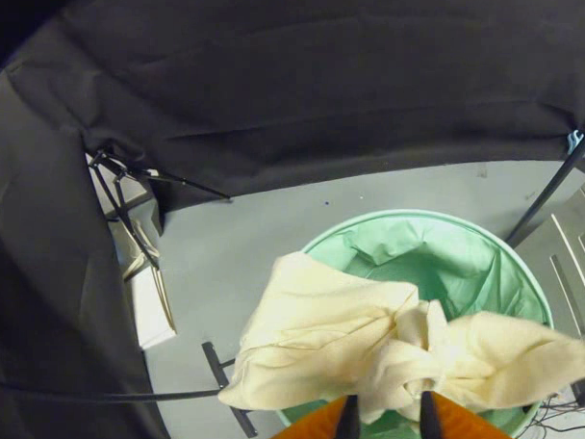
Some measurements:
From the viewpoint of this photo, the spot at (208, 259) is 105.7 cm away.
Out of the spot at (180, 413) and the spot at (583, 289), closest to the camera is the spot at (583, 289).
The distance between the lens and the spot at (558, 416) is 44.3 cm.
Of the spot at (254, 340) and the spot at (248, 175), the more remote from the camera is the spot at (248, 175).
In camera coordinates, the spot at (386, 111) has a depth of 86.4 cm.
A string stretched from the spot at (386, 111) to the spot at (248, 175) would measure 53.1 cm.
